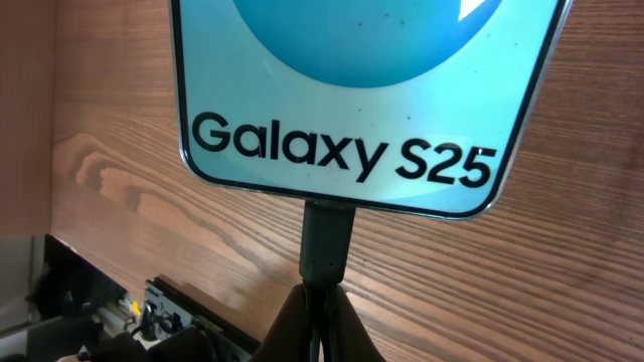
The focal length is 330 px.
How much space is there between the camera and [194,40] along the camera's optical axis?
0.061m

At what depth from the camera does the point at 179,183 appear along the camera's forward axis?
45.6 centimetres

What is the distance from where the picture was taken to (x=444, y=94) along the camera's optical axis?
0.059m

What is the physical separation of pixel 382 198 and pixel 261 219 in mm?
323

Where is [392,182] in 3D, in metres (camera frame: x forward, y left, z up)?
(0.067, -0.015, 0.000)

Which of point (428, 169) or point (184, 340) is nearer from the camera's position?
point (428, 169)

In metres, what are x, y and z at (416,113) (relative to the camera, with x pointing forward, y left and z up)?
(0.061, -0.018, 0.012)

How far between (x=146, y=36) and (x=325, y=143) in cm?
53.6

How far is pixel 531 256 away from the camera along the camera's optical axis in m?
0.239

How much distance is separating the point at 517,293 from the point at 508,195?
74mm

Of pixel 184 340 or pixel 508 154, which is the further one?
pixel 184 340

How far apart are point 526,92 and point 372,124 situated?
0.089 feet

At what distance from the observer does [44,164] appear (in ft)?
2.203

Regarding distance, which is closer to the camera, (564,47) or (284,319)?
(284,319)

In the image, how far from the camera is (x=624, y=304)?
8.38 inches

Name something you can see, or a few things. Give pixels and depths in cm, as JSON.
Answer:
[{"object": "charger", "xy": [327, 241], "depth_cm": 8.3}, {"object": "phone", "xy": [342, 151], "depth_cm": 6.5}]

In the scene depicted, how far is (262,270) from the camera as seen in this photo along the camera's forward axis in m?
0.381

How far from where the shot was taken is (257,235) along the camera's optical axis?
15.06 inches
